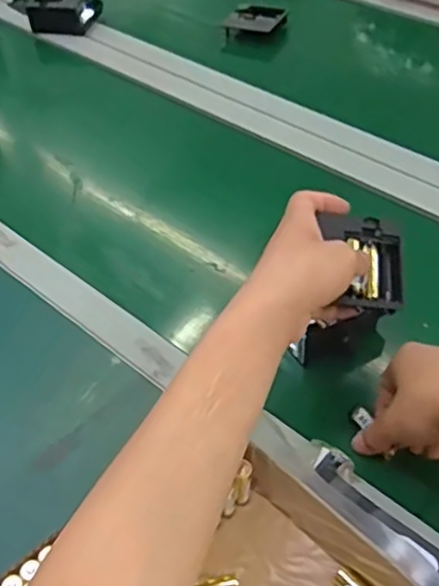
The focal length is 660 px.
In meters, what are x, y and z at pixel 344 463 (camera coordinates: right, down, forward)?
(0.096, 0.130, 0.492)

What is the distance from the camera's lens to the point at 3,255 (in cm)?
70.3

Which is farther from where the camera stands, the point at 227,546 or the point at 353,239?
the point at 353,239

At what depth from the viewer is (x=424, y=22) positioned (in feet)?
3.60

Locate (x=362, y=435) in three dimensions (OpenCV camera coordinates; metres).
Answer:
(0.113, 0.113, 0.511)

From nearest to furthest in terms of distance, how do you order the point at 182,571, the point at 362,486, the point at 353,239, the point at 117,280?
1. the point at 182,571
2. the point at 362,486
3. the point at 353,239
4. the point at 117,280

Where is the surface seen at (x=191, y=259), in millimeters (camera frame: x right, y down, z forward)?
(-29, -33, 693)

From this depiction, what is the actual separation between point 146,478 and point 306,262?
0.605 feet

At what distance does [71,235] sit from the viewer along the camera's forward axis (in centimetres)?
74.2

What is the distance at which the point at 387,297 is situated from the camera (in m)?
0.53

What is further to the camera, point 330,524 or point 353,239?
point 353,239

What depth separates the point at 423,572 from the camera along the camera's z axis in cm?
42.8

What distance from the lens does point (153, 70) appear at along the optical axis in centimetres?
101.5

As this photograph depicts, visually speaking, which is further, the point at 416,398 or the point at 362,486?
the point at 362,486

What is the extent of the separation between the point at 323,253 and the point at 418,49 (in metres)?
0.80

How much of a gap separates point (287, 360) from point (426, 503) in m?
0.17

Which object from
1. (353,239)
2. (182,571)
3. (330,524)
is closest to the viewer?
(182,571)

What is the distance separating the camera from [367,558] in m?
0.41

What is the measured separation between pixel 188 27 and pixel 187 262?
871 mm

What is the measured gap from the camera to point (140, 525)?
1.148 ft

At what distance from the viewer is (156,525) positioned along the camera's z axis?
0.35 metres

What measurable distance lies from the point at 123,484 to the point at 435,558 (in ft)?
0.76

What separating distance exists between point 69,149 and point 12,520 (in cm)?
78.8
